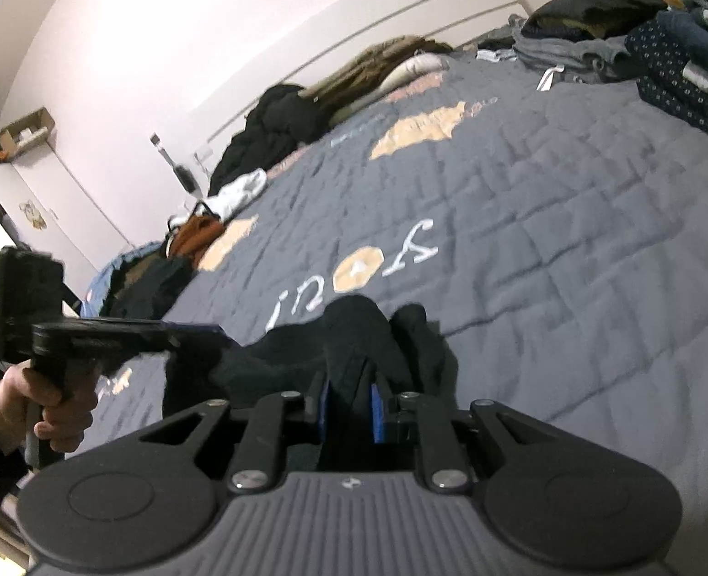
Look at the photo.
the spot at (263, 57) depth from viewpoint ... 4 feet
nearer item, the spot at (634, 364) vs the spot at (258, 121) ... the spot at (634, 364)
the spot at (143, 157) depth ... 6 feet
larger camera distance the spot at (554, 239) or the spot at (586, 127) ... the spot at (586, 127)
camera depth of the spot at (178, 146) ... 5 feet
